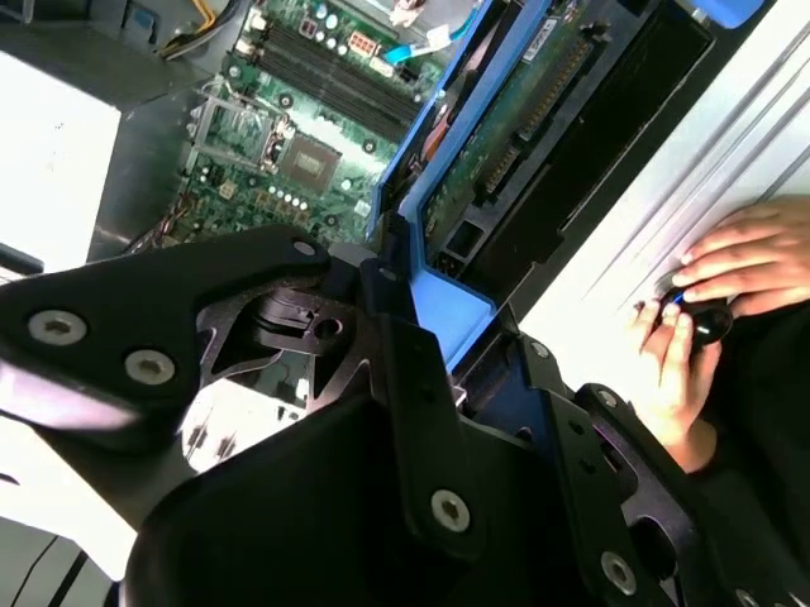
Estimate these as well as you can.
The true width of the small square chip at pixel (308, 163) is 4 cm.
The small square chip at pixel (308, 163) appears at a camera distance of 42 cm.
